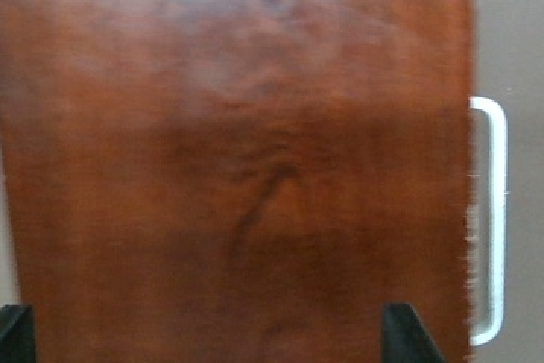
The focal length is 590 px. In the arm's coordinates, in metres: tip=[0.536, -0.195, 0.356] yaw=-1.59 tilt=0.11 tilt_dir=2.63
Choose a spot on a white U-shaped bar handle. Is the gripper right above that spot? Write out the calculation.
White U-shaped bar handle: pixel (496, 114)
Spot straight below the gripper: (242, 165)
Offset right in the image ≈ 0.208 m
Offset up in the image ≈ -0.019 m (as if seen from straight overhead; perspective puts the point's pixel above the landing spot)
Image right, in the arm's axes = (cos(yaw), sin(yaw)) = (cos(-1.59), sin(-1.59)) = (-0.019, -1.000)
Image up, in the arm's axes = (-sin(yaw), cos(yaw)) = (1.000, -0.019)
Move = offset right × image right + offset up × image up = 0.208 × (-0.019, -1.000) + (-0.019) × (1.000, -0.019) = (-0.023, -0.208) m
Target = tip + move = (0.536, -0.195) + (-0.023, -0.208) = (0.513, -0.403) m
Length of the move = √((-0.023)² + (-0.208)²) = 0.209 m
Lined up (within 0.02 m)? 0.209 ≥ 0.02, so no
